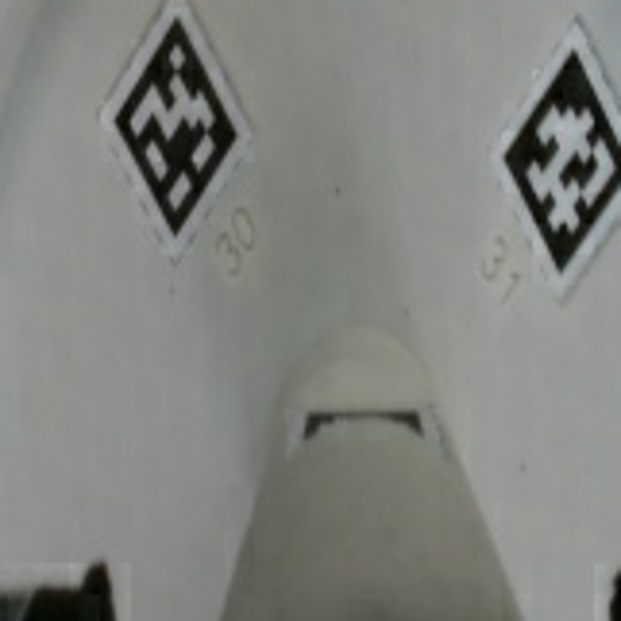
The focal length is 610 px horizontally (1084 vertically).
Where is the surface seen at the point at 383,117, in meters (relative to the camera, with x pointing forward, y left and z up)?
(0.137, -0.017, 0.025)

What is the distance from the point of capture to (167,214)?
141 mm

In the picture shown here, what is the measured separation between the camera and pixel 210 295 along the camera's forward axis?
0.142 meters

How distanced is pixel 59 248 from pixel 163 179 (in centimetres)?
2.6

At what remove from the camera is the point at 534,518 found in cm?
14.2

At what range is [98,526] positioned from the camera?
0.482 ft

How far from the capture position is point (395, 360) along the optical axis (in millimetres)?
138

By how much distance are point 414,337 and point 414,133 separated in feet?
0.086

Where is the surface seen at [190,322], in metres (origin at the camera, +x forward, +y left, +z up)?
(0.143, 0.028, -0.002)

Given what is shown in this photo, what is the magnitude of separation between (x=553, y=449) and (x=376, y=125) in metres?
0.059

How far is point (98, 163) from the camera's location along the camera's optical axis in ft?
0.463

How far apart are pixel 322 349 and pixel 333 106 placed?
0.031 m

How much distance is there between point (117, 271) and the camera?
143 mm

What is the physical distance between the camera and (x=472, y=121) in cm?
13.6

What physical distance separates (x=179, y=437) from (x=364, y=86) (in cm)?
6.3

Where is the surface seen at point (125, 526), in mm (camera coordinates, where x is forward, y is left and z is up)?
(147, 44, -29)

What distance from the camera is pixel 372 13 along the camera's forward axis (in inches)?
5.35

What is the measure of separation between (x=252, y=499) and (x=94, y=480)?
0.038 m
